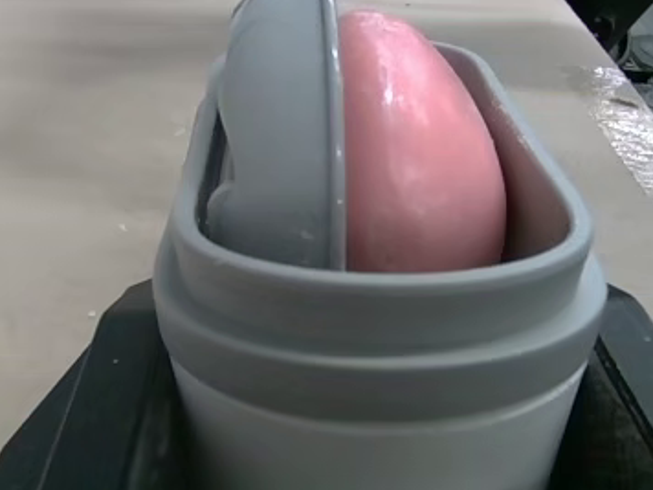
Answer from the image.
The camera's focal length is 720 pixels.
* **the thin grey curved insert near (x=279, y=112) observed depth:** 6.5 centimetres
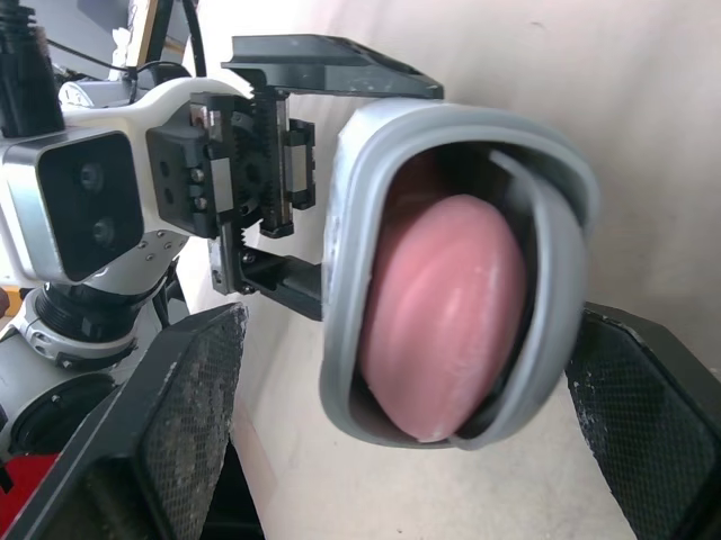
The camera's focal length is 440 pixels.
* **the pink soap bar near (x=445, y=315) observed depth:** 6.2 centimetres
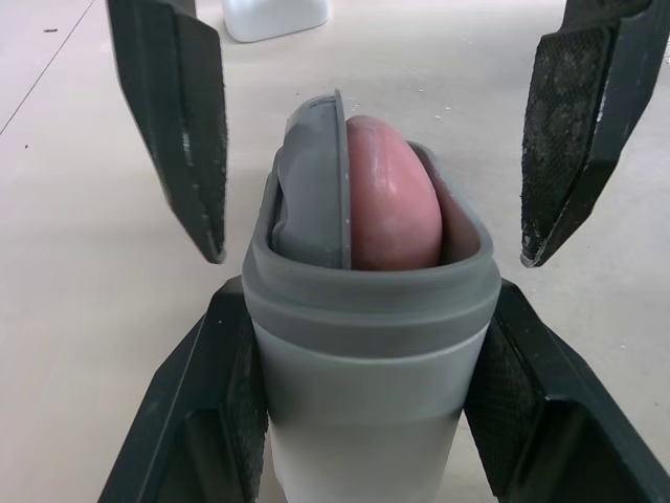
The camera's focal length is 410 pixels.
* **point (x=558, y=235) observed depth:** 7.6 centimetres
